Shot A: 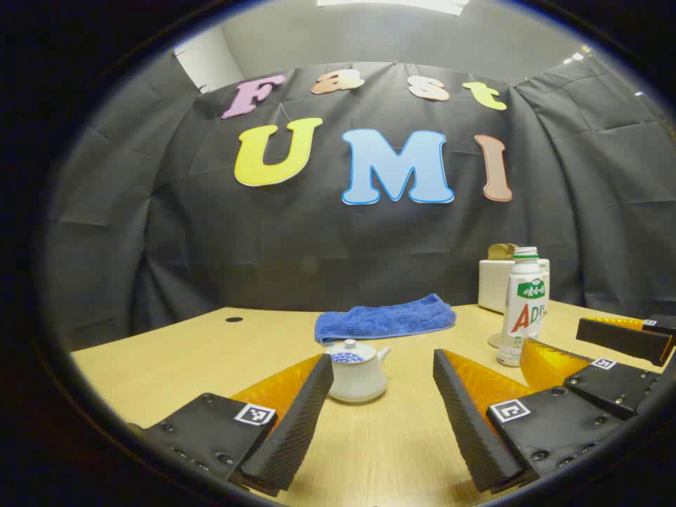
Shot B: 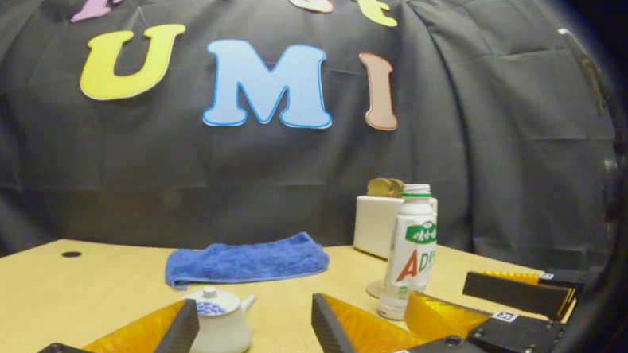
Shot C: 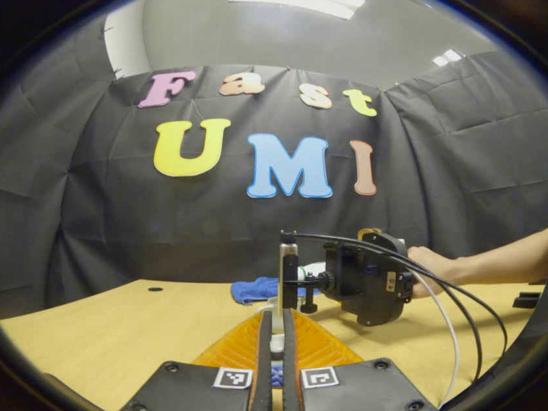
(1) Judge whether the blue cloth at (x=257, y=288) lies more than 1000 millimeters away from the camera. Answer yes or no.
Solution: no
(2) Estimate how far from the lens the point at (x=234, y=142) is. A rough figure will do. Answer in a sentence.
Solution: From the look of it, the point at (x=234, y=142) is 843 millimeters from the camera.
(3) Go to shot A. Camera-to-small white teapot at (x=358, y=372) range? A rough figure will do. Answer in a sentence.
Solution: The small white teapot at (x=358, y=372) lies at roughly 233 millimeters from the camera.
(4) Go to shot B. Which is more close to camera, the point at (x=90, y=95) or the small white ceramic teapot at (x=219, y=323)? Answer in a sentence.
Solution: For the point at (x=90, y=95) versus the small white ceramic teapot at (x=219, y=323), closer to the camera is the small white ceramic teapot at (x=219, y=323).
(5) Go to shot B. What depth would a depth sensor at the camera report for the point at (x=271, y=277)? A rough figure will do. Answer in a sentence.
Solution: The point at (x=271, y=277) lies at roughly 456 millimeters from the camera.
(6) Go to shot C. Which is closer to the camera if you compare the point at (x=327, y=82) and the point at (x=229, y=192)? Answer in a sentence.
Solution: Looking at the point at (x=327, y=82) and the point at (x=229, y=192), the camera sits closer to the point at (x=229, y=192).
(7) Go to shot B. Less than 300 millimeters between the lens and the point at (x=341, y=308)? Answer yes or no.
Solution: yes
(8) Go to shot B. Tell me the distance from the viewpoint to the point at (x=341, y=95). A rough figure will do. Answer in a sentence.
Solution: The picture puts the point at (x=341, y=95) at a depth of 750 millimeters.
